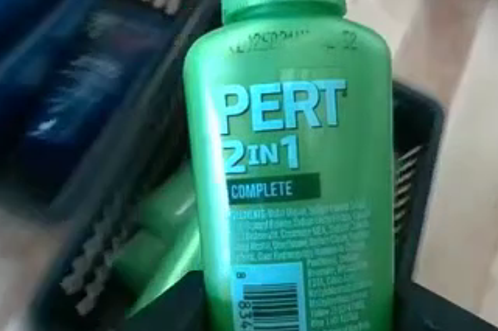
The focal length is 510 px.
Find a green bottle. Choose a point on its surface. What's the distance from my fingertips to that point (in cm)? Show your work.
Where the fingertips would meet: at (298, 306), depth ~ 11.0 cm
Green bottle: at (285, 72), depth ~ 8.3 cm
Ahead = object depth - fingertip depth = 8.3 - 11.0 = -2.7 cm
Right of the fingertips ~ -0.5 cm
Down from the fingertips ~ -4.3 cm
Total distance = sqrt(ahead**2 + right**2 + down**2) = sqrt((-2.7)**2 + (-0.5)**2 + (-4.3)**2) = 5.1 cm
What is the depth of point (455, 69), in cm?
32.2
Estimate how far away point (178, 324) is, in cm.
8.1
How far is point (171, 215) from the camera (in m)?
0.19
